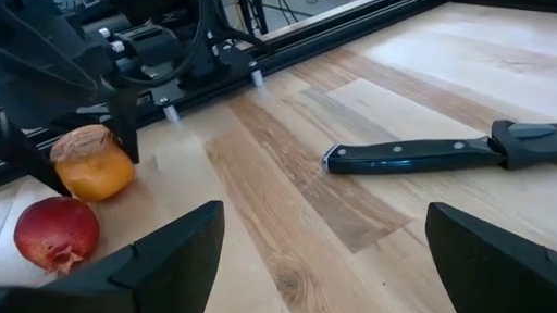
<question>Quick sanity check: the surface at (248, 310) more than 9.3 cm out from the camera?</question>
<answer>Yep</answer>
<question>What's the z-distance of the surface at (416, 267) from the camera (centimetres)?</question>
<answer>17.1 cm</answer>
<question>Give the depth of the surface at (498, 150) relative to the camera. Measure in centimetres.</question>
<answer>20.6 cm</answer>
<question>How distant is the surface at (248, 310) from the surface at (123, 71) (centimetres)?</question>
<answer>18.5 cm</answer>
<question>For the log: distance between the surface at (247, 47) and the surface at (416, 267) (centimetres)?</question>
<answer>36.4 cm</answer>
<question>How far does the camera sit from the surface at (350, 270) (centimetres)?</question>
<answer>18.1 cm</answer>
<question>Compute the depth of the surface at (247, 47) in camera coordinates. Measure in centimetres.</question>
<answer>45.9 cm</answer>
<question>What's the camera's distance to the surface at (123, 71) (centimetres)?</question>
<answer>25.7 cm</answer>
